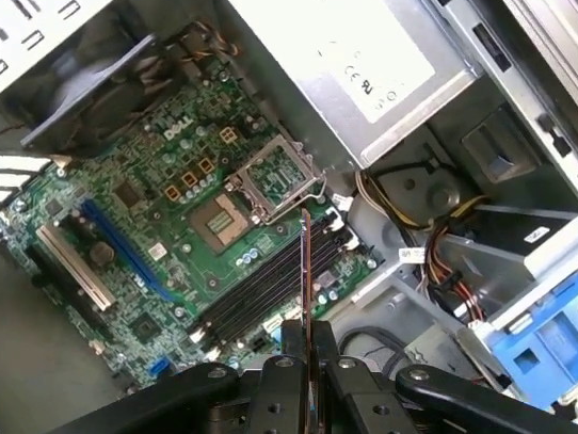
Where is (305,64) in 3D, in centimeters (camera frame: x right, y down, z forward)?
(0.8, -7.8, 21.6)

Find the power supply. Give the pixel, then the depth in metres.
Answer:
(339, 44), 0.216 metres

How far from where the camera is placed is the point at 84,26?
0.645 ft

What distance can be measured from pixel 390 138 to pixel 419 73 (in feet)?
0.12

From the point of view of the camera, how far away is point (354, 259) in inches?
14.59

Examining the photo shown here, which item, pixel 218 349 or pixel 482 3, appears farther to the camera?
pixel 218 349

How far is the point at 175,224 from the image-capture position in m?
0.36

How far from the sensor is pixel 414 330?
0.39 m

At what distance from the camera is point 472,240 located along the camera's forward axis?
11.54 inches

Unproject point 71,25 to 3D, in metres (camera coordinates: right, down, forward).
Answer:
(-0.102, -0.090, 0.193)

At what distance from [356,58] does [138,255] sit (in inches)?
9.72

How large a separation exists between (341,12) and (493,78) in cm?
8.4

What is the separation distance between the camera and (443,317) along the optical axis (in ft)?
0.85

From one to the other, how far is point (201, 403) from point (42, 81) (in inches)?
7.53

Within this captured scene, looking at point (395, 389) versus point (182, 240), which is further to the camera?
point (182, 240)

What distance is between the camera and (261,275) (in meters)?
0.36

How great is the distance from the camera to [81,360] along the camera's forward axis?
0.35 meters

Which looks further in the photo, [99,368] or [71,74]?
[99,368]
